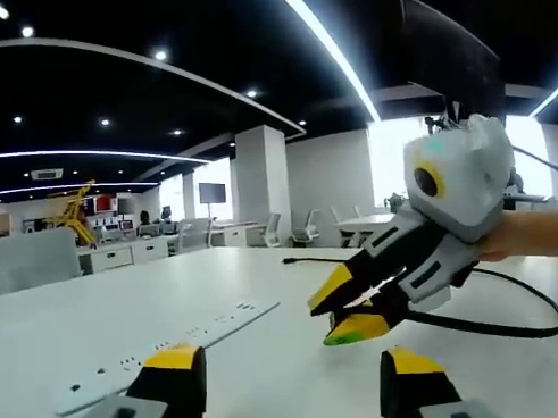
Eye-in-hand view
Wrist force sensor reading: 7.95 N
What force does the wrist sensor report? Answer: 7.95 N
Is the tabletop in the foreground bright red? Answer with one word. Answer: No
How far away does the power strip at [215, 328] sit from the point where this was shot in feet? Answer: 0.8 feet
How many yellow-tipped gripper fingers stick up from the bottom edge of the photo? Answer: There are two yellow-tipped fingers at the bottom edge.
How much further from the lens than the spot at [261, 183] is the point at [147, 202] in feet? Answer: 6.8 feet
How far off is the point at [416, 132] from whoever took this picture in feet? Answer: 12.3 feet
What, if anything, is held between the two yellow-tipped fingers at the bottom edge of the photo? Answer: Nothing is held between those two fingers.
